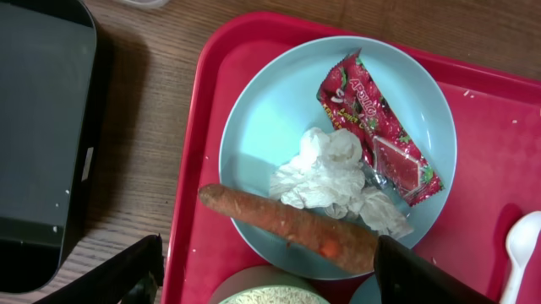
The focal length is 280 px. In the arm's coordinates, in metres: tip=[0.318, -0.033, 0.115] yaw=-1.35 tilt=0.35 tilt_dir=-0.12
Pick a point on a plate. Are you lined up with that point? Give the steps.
Plate: pixel (276, 110)
Spot straight below the gripper: (250, 177)
Gap right in the image ≈ 0.020 m
Gap up in the image ≈ 0.052 m
Image right, in the arm's axes = (cos(yaw), sin(yaw)) = (cos(-1.35), sin(-1.35)) = (0.219, -0.976)
Image up, in the arm's axes = (-sin(yaw), cos(yaw)) = (0.976, 0.219)
Move = gap right × image right + gap up × image up = 0.020 × (0.219, -0.976) + 0.052 × (0.976, 0.219) = (0.055, -0.008) m
Target = tip + move = (0.318, -0.033) + (0.055, -0.008) = (0.373, -0.041) m
Distance to move = √(0.055² + (-0.008)²) = 0.056 m
Lined up (within 0.02 m)? 0.056 ≥ 0.02, so no
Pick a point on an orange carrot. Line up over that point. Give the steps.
Orange carrot: pixel (342, 241)
Spot straight below the gripper: (250, 177)
Gap right in the image ≈ 0.064 m
Gap up in the image ≈ -0.041 m
Image right, in the arm's axes = (cos(yaw), sin(yaw)) = (cos(-1.35), sin(-1.35)) = (0.219, -0.976)
Image up, in the arm's axes = (-sin(yaw), cos(yaw)) = (0.976, 0.219)
Move = gap right × image right + gap up × image up = 0.064 × (0.219, -0.976) + (-0.041) × (0.976, 0.219) = (-0.026, -0.071) m
Target = tip + move = (0.318, -0.033) + (-0.026, -0.071) = (0.292, -0.104) m
Distance to move = √((-0.026)² + (-0.071)²) = 0.076 m
Already lined up (within 0.02 m)? 0.076 ≥ 0.02, so no
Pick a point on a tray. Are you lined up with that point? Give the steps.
Tray: pixel (493, 97)
Spot straight below the gripper: (250, 177)
Gap right in the image ≈ 0.209 m
Gap up in the image ≈ 0.066 m
Image right, in the arm's axes = (cos(yaw), sin(yaw)) = (cos(-1.35), sin(-1.35)) = (0.219, -0.976)
Image up, in the arm's axes = (-sin(yaw), cos(yaw)) = (0.976, 0.219)
Move = gap right × image right + gap up × image up = 0.209 × (0.219, -0.976) + 0.066 × (0.976, 0.219) = (0.110, -0.190) m
Target = tip + move = (0.318, -0.033) + (0.110, -0.190) = (0.428, -0.223) m
Distance to move = √(0.110² + (-0.190)²) = 0.220 m
Lined up (within 0.02 m)? 0.220 ≥ 0.02, so no
